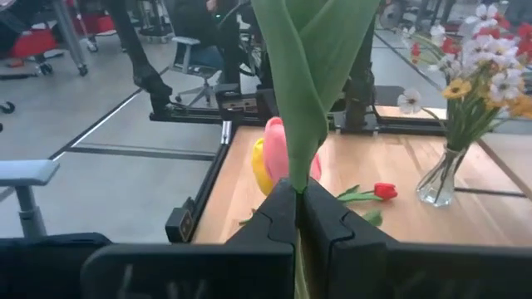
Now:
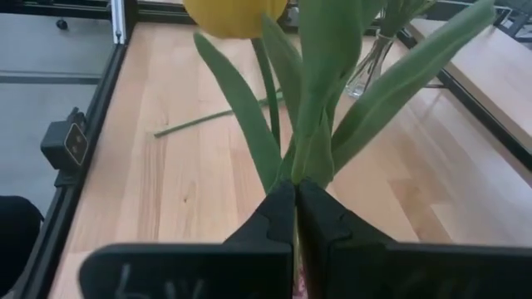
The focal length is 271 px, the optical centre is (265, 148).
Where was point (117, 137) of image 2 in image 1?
[212, 220]
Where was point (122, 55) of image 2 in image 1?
[225, 152]
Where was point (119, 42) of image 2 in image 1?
[224, 143]
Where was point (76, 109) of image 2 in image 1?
[189, 197]
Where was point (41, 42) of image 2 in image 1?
[171, 126]
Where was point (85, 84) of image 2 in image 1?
[194, 159]
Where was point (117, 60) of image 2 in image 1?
[221, 156]
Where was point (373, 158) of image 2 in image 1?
hidden
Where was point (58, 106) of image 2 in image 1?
[173, 176]
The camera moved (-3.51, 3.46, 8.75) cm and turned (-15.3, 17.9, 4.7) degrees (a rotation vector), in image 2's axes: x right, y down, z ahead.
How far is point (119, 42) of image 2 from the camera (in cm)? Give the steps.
In image 1: (224, 143)
Lens distortion: small
With the camera's turn undone = (224, 143) rotated by (15.3, -17.9, -4.7) degrees = (122, 71)
Shift in y = 71 - 42 = 29 px
Pixels from centre = 71 - 148 = -77 px
Depth = (focal length * move down - pixels from centre * move ahead) / shift = (271 * 3.46 - (-77) * 8.75) / 29 = (937.66 - (-673.75)) / 29 = 1611.41 / 29 = 55.6 cm
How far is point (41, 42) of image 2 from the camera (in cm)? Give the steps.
In image 1: (171, 126)
Lens distortion: small
With the camera's turn undone = (171, 126) rotated by (15.3, -17.9, -4.7) degrees = (44, 51)
Shift in y = 51 - 42 = 9 px, too small to triangulate
Depth by eye ~ 184.1 cm
